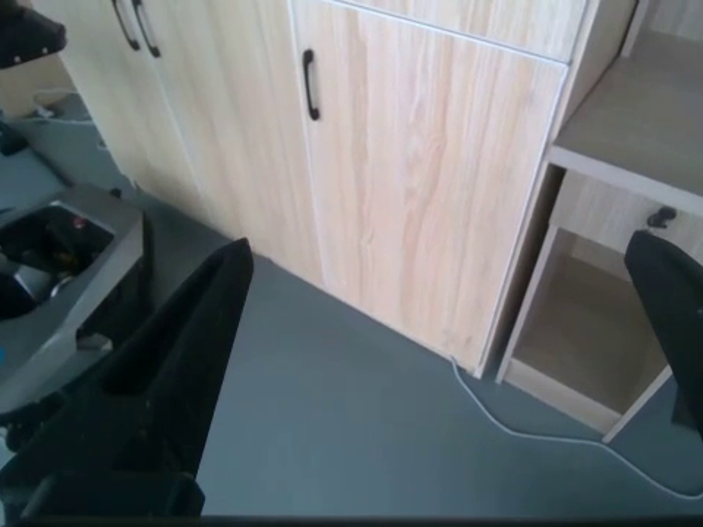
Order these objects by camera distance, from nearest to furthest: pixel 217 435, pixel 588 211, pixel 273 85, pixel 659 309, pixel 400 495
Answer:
pixel 659 309, pixel 588 211, pixel 273 85, pixel 400 495, pixel 217 435

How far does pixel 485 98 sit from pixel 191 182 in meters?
0.820

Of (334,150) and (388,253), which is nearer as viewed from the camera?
(334,150)

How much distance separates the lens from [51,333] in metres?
0.956

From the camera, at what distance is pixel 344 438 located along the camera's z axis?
1002mm

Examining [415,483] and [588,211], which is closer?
[588,211]

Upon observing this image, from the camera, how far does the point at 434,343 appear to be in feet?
3.380

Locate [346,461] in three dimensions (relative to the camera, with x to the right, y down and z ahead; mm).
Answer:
(-8, 406, 972)

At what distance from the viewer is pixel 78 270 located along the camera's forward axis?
1.105 metres

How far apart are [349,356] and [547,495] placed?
504mm

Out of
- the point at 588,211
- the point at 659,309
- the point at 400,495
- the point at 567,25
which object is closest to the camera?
the point at 659,309

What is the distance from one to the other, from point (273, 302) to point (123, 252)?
354 mm

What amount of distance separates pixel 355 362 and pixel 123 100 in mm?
801

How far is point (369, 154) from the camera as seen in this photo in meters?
0.790

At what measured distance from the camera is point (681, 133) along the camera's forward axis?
600mm

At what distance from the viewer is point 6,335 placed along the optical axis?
96.2 centimetres

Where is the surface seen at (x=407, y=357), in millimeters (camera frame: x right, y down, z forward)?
(134, 222, 1104)

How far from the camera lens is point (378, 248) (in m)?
0.932

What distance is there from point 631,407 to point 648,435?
7.04 inches

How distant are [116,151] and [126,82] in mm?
294

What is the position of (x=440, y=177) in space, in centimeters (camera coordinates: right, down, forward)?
(13.8, -13.0, 73.2)

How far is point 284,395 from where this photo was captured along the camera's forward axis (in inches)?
42.15

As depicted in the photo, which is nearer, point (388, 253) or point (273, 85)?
point (273, 85)
